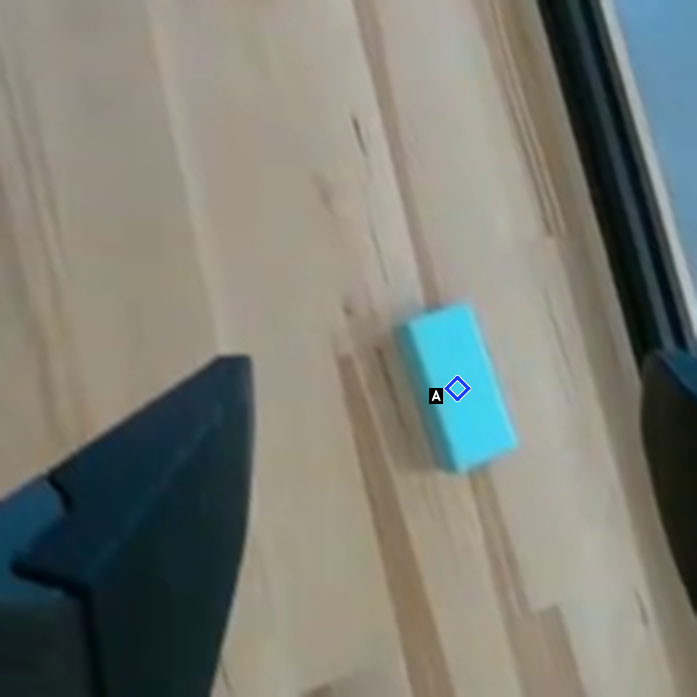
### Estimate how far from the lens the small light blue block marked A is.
about 36.2 centimeters

